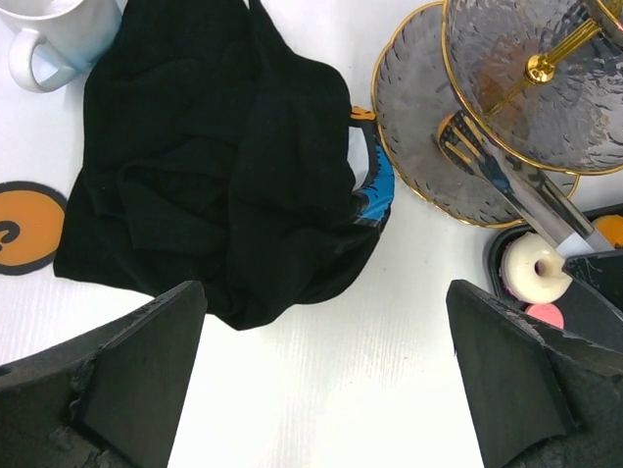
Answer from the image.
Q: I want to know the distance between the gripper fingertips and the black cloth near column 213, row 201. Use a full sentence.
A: The black cloth near column 213, row 201 lies roughly 0.222 metres from the fingertips.
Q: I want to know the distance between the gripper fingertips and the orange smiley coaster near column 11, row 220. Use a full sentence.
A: The orange smiley coaster near column 11, row 220 lies roughly 0.353 metres from the fingertips.
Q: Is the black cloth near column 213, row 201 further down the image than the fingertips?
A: No.
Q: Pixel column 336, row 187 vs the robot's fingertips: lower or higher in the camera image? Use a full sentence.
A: Pixel column 336, row 187 is higher in the camera image.
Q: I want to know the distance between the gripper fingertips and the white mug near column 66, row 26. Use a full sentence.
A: The white mug near column 66, row 26 lies roughly 0.324 metres from the fingertips.
